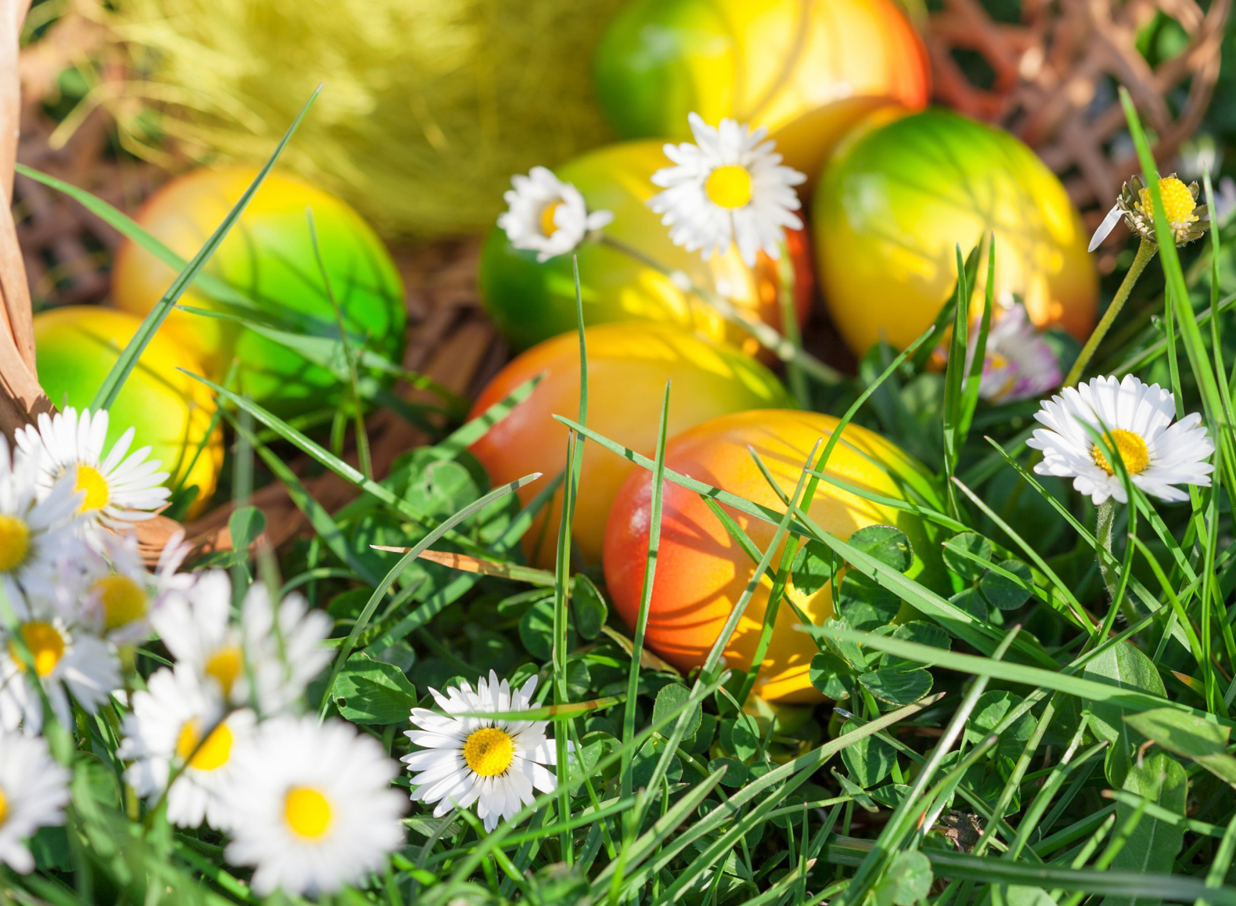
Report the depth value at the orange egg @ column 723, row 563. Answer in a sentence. The camera's distance to the orange egg @ column 723, row 563 comes out to 7.3 inches.
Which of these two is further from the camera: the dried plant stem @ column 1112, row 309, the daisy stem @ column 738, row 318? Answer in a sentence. In terms of distance to the camera, between the dried plant stem @ column 1112, row 309 and the daisy stem @ column 738, row 318 the larger belongs to the daisy stem.
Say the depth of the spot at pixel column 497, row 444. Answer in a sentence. The range from the camera to the spot at pixel column 497, row 444 is 9.1 inches.
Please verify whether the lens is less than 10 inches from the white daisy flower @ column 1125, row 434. yes
